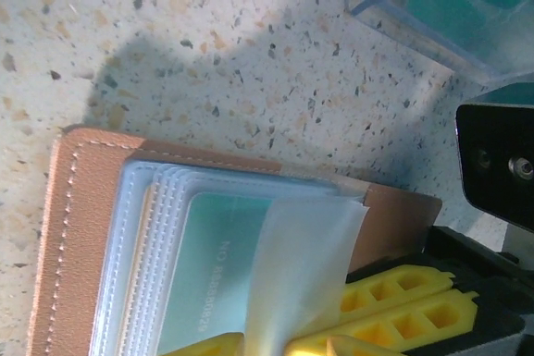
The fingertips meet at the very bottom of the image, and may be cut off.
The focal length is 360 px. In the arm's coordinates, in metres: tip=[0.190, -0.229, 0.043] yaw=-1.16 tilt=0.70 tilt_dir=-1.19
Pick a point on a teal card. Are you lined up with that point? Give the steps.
Teal card: at (216, 268)
Where the gripper would land if lowered vertically: (248, 318)
Offset right in the picture ≈ -0.004 m
Offset up in the picture ≈ 0.015 m
Picture right, in the arm's axes = (cos(yaw), sin(yaw)) = (cos(-1.16), sin(-1.16)) = (0.399, -0.917)
Picture up, in the arm's axes = (-sin(yaw), cos(yaw)) = (0.917, 0.399)
Move = offset right × picture right + offset up × picture up = -0.004 × (0.399, -0.917) + 0.015 × (0.917, 0.399) = (0.012, 0.010) m
Target = tip + move = (0.190, -0.229) + (0.012, 0.010) = (0.202, -0.219) m
Length of the move = √(0.012² + 0.010²) = 0.016 m
Lined up (within 0.02 m)? 0.016 < 0.02, so yes
